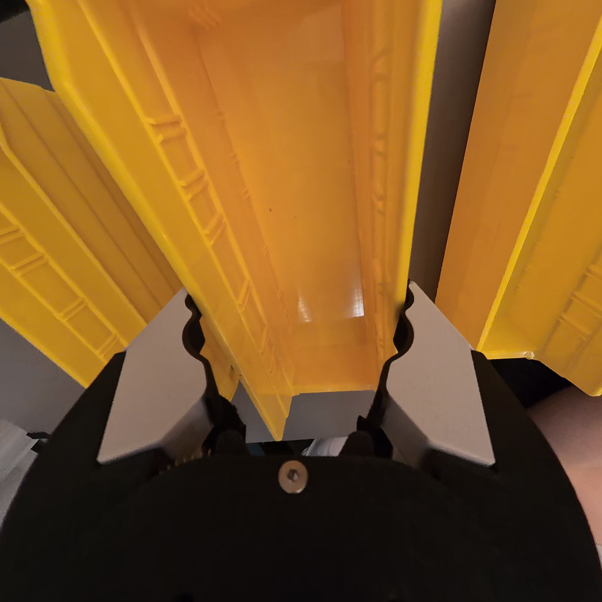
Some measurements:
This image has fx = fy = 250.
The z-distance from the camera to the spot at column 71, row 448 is 5.9cm.
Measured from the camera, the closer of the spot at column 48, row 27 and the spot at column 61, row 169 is the spot at column 48, row 27.
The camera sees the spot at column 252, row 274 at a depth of 18.5cm.
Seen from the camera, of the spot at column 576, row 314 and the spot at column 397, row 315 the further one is the spot at column 576, row 314.
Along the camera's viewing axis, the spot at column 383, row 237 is 12.2cm out.
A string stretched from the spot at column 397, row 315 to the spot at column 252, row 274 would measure 10.6cm.
